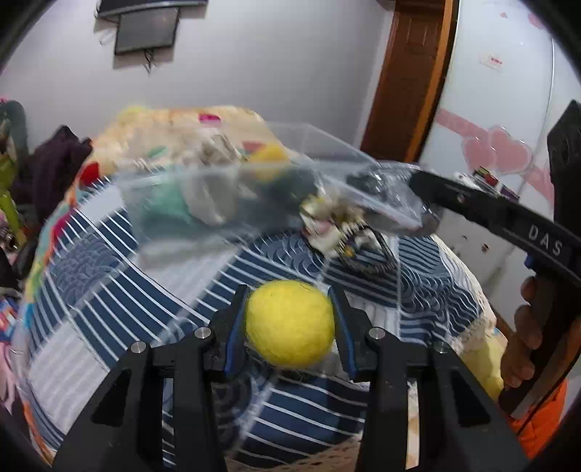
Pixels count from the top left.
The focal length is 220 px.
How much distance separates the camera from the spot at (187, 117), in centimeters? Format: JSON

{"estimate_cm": 64.6}

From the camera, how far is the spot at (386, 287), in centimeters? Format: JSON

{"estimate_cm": 18.5}

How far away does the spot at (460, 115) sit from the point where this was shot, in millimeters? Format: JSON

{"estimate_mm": 829}

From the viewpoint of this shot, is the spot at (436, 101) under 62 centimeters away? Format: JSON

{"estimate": false}

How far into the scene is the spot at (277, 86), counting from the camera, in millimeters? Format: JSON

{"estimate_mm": 1455}

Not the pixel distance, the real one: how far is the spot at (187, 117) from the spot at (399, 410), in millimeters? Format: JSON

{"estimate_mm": 857}

